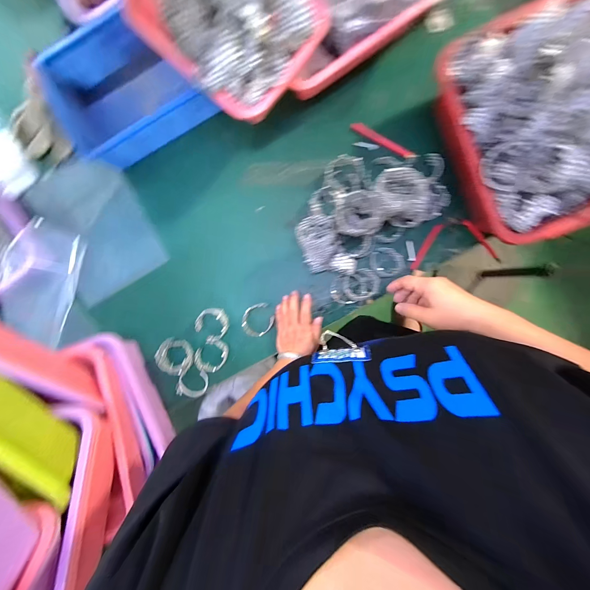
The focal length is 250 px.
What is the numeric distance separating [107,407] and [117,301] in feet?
0.776

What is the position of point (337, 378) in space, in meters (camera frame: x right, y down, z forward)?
(0.035, 0.069, 0.209)

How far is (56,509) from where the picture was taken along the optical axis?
1.033ft

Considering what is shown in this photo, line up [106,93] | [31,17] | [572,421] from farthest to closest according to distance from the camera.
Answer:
1. [31,17]
2. [106,93]
3. [572,421]

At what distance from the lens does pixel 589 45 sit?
293mm

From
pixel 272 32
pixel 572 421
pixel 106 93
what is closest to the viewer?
pixel 572 421

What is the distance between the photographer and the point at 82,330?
0.533 metres

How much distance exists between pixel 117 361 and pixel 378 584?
19.13 inches

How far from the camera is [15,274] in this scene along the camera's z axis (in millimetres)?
482

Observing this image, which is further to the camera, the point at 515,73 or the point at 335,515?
the point at 515,73

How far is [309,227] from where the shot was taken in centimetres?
45.8

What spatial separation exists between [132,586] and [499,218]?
1.845ft

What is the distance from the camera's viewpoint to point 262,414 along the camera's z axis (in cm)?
20.6

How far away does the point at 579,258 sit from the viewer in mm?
1006

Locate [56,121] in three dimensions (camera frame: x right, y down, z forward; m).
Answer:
(-0.482, -0.350, 0.513)

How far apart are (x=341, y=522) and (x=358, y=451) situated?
3.8 centimetres

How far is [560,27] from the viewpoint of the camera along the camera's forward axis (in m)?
0.306

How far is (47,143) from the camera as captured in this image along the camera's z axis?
21.30 inches

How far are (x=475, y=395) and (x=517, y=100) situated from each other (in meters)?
0.429

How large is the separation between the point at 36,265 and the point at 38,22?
63.2 cm

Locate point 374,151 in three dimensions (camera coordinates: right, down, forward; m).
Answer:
(0.157, -0.284, 0.503)

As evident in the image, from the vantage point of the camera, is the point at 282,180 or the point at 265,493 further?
the point at 282,180

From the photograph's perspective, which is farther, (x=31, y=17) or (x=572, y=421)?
(x=31, y=17)
